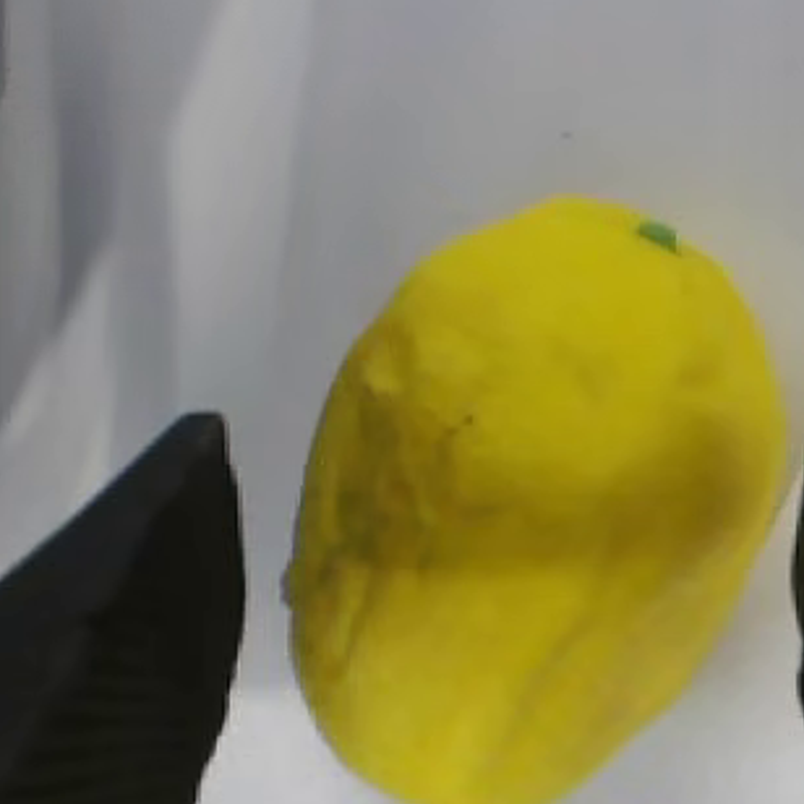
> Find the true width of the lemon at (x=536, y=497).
about 4.9 centimeters
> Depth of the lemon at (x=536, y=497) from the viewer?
about 12.3 centimeters
